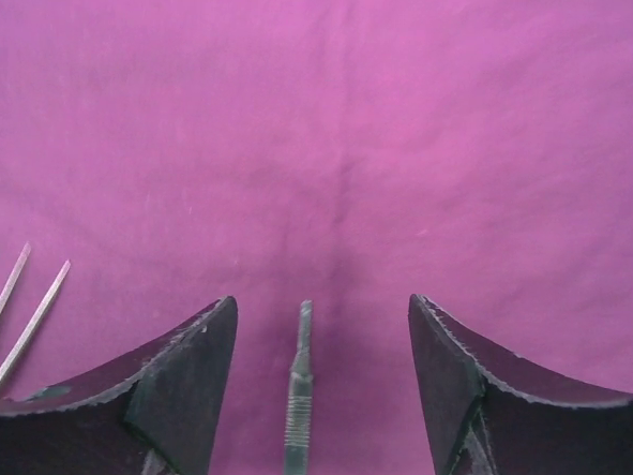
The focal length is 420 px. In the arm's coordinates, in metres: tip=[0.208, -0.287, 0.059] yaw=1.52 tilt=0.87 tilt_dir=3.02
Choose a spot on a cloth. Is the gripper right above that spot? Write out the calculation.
Cloth: pixel (347, 143)
Going straight down, the gripper lands at: (319, 293)
Offset right in the picture ≈ 0.013 m
Offset up in the picture ≈ 0.069 m
Picture right, in the arm's axes = (cos(yaw), sin(yaw)) = (cos(1.52), sin(1.52)) = (0.051, 0.999)
Picture up, in the arm's axes = (-sin(yaw), cos(yaw)) = (-0.999, 0.051)
Move = offset right × picture right + offset up × picture up = 0.013 × (0.051, 0.999) + 0.069 × (-0.999, 0.051) = (-0.068, 0.017) m
Goal = tip + move = (0.208, -0.287) + (-0.068, 0.017) = (0.140, -0.270) m
Distance to move = √((-0.068)² + 0.017²) = 0.070 m
Lined up (within 0.02 m)? 0.070 ≥ 0.02, so no
